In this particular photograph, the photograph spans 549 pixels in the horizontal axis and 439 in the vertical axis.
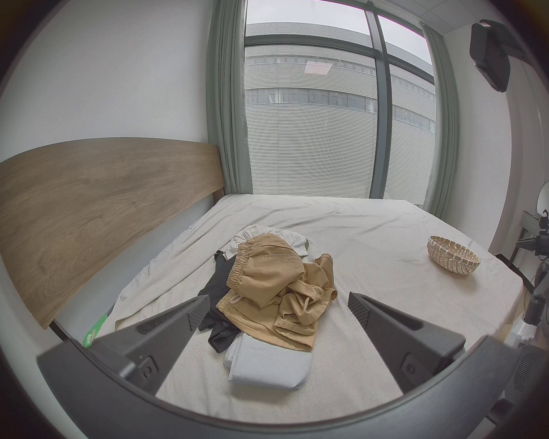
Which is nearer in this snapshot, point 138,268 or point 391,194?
point 138,268

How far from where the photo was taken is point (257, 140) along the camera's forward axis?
135.2 cm

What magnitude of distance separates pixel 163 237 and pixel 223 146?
95.4cm

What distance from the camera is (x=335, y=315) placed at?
33.0 cm

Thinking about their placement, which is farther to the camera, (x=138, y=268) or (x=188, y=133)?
(x=188, y=133)

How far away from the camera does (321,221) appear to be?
84.6cm

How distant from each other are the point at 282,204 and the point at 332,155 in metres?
0.78

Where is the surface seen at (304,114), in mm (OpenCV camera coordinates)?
(282, -1004, 1248)

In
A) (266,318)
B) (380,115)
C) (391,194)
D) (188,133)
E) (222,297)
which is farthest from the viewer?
(391,194)

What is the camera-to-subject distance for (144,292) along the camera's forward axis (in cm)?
34.7

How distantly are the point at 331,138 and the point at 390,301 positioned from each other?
1447 mm

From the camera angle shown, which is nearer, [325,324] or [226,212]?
[325,324]

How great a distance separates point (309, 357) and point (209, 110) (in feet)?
5.45

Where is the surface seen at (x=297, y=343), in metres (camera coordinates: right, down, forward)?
(0.048, 0.258, 0.257)

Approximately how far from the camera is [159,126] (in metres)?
0.59

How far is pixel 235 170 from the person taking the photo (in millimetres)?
1331

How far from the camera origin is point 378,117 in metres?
1.19

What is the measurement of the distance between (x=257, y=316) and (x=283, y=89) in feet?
5.57

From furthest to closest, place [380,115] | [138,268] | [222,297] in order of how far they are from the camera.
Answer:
[380,115], [138,268], [222,297]

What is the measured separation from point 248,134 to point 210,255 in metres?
1.23

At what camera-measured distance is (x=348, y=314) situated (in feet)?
1.08

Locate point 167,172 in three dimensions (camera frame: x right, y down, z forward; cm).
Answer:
(-53.6, -23.7, 63.7)

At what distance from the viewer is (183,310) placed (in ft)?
0.21
